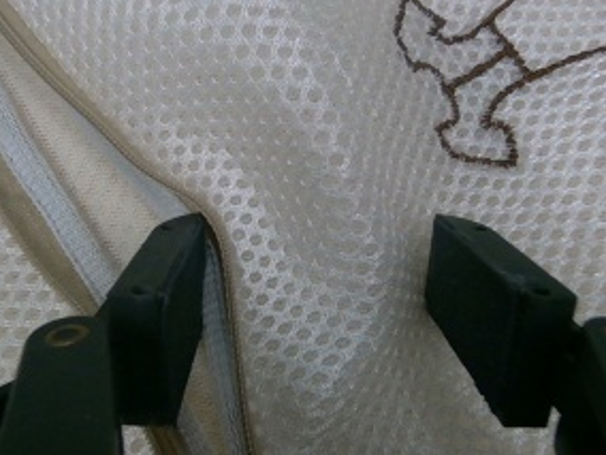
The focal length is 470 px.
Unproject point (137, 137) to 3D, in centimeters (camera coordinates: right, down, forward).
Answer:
(-3.6, -1.9, 9.8)

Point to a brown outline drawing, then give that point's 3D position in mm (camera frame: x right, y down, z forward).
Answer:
[468,95], at (42, -34, 120)

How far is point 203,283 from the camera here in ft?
0.306

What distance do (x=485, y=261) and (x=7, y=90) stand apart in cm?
10.5

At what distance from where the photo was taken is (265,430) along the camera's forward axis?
0.092 metres

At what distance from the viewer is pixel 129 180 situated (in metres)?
0.097

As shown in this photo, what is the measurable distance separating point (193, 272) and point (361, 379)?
4.0 cm

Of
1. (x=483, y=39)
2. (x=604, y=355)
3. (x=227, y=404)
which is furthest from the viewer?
(x=483, y=39)

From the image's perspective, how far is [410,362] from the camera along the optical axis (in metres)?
0.096

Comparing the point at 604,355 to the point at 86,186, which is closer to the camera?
the point at 604,355

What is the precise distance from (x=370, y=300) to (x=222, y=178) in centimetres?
3.9

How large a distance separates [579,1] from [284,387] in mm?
129

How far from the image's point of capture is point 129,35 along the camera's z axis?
9.8 centimetres

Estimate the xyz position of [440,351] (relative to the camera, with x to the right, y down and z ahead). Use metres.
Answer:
(0.028, 0.026, 0.097)

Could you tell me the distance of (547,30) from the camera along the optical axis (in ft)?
0.425

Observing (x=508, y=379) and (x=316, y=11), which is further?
(x=316, y=11)

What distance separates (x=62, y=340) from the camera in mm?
62

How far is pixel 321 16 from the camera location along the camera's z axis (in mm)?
98
